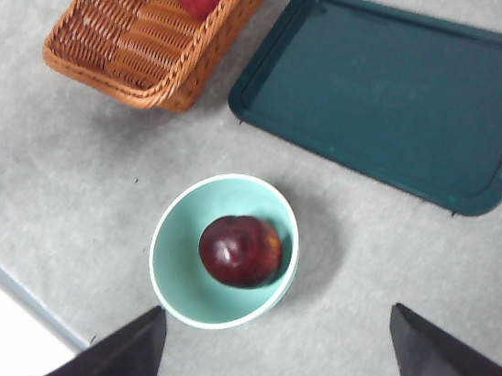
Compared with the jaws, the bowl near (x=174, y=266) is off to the left.
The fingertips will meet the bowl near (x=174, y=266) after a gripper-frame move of 8.5 cm left, 8.8 cm down and 20.0 cm forward.
